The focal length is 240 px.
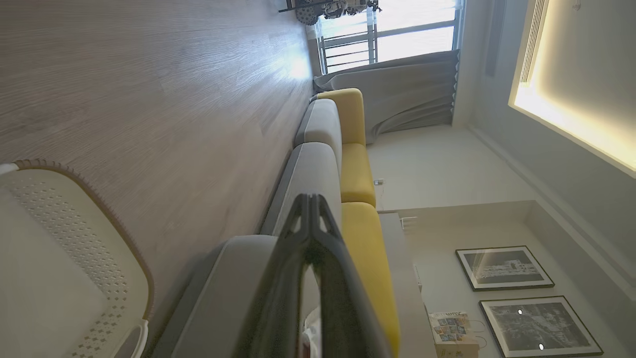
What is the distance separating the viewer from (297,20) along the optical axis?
275.1 cm

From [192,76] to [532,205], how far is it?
295.1 centimetres

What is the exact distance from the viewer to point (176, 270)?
0.645 metres

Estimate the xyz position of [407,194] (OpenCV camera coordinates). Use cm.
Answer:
(95.6, 23.3, 253.0)

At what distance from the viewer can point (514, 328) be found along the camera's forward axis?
1.547 metres

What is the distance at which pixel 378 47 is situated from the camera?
140.36 inches

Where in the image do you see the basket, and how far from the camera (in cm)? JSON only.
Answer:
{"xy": [75, 234], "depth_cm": 34.3}

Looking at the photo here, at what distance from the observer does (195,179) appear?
0.760 m

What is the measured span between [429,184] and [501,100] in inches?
63.55

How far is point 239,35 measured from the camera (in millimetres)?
1192

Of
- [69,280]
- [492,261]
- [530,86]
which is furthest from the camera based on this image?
[530,86]

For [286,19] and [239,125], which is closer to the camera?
[239,125]

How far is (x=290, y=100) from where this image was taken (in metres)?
2.088

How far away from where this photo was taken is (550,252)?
6.596 feet

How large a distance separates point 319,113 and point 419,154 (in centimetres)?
161.0

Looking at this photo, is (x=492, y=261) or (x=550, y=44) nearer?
(x=492, y=261)

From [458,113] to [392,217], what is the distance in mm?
2461

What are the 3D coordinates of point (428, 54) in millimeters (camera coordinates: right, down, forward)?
(1617, -1694, 3459)
